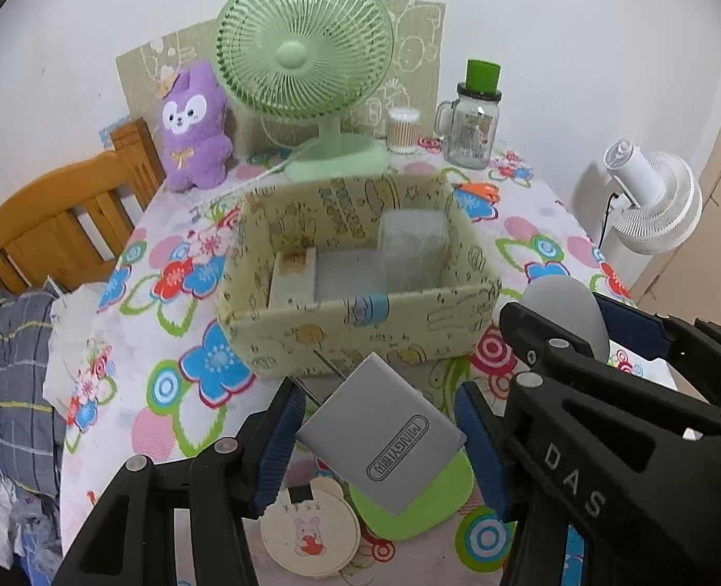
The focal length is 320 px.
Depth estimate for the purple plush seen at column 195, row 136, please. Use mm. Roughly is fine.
421 mm
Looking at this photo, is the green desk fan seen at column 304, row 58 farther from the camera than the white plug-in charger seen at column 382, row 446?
Yes
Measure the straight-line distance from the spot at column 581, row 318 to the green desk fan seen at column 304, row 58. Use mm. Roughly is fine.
343 mm
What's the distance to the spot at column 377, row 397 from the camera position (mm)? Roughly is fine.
97 mm
